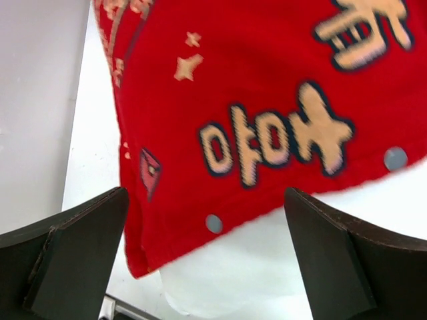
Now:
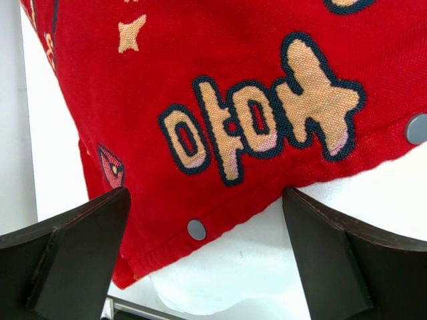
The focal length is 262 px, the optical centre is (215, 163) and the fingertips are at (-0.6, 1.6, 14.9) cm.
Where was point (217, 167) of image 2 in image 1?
[238, 172]
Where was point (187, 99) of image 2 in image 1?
[222, 118]
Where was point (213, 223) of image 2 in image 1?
[228, 218]
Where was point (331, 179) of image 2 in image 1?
[326, 191]
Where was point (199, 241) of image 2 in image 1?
[215, 233]
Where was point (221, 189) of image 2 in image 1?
[238, 190]
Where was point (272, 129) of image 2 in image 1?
[284, 147]
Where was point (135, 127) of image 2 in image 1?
[177, 136]
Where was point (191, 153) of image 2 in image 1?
[219, 160]
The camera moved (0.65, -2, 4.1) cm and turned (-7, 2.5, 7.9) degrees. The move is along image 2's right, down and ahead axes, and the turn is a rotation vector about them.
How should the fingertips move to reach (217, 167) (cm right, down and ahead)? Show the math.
Match in image 1: (238, 172)
Lens distortion: small
With the camera's turn undone = (238, 172) rotated by (7, -2.5, -7.9) degrees = (225, 138)
Parallax in y = 138 - 167 = -29 px
Pixels from centre = 138 - 163 = -25 px
Depth = (focal length * move down - pixels from centre * move ahead) / parallax = (262 * (-2) - (-25) * 4.1) / (-29) = (-524 - (-102.5)) / (-29) = -421.5 / (-29) = 14.5 cm
Right of the camera = (x - centre x) * depth / focal length = (217 - 215) * 14.5 / 262 = 0.1 cm
Down from the camera = (y - centre y) * depth / focal length = (167 - 163) * 14.5 / 262 = 0.2 cm
Offset = (right, down, depth) - fingertips = (0.1, 0.2, 14.5) - (-0.6, 1.6, 14.9) = (0.7, -1.4, -0.4) cm
Between the fingers? maybe
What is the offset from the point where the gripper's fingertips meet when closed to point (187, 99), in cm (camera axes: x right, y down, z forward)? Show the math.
Match in image 1: (222, 118)
Lens distortion: small
With the camera's turn undone = (222, 118) rotated by (7, -2.5, -7.9) degrees = (202, 84)
Parallax in x = 202 - 187 = 15 px
Pixels from centre = 202 - 215 = -13 px
Depth = (focal length * move right - pixels from centre * move ahead) / parallax = (262 * 0.65 - (-13) * 4.1) / 15 = (170.3 - (-53.3)) / 15 = 223.6 / 15 = 14.9 cm
Right of the camera = (x - centre x) * depth / focal length = (187 - 215) * 14.9 / 262 = -1.6 cm
Down from the camera = (y - centre y) * depth / focal length = (99 - 163) * 14.9 / 262 = -3.6 cm
Offset = (right, down, depth) - fingertips = (-1.6, -3.6, 14.9) - (-0.6, 1.6, 14.9) = (-1.0, -5.2, 0.0) cm
Between the fingers? no
